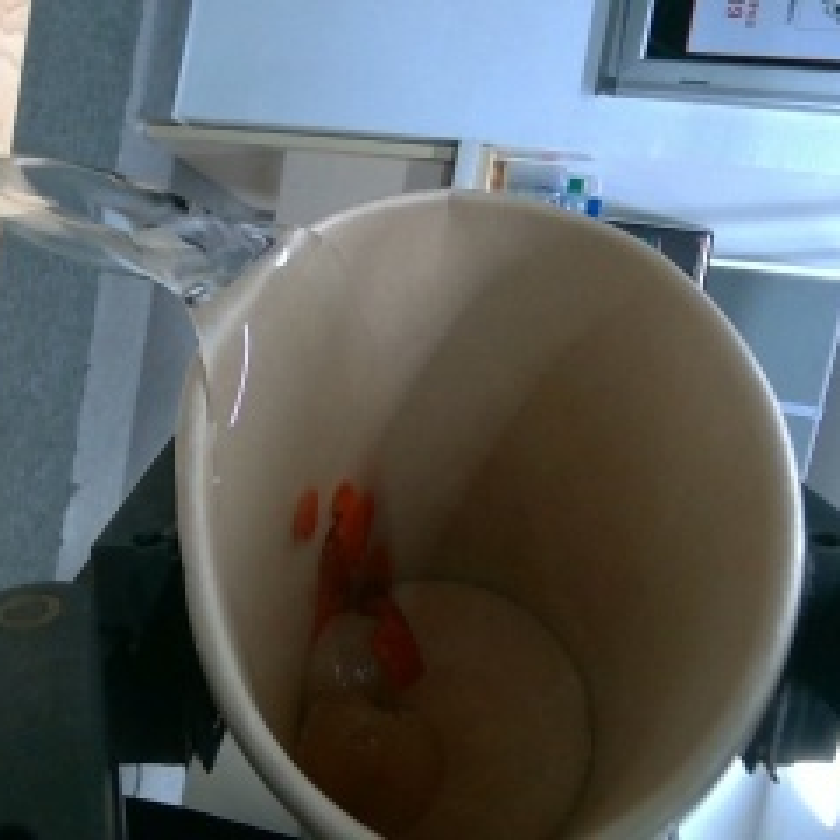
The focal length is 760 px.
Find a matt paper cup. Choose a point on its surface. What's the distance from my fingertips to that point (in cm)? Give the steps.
Where the fingertips would meet: at (445, 464), depth ≈ 11.2 cm
Matt paper cup: at (523, 526), depth ≈ 14.5 cm
Ahead = object depth - fingertip depth = 14.5 - 11.2 = 3.3 cm
Right of the fingertips ≈ 1.7 cm
Down from the fingertips ≈ 1.4 cm
Straight-line distance = √(ahead² + right² + down²) = √(3.3² + 1.7² + 1.4²) = 4.0 cm
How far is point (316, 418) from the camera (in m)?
0.11
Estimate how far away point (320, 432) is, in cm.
11.1
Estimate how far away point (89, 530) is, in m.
1.62
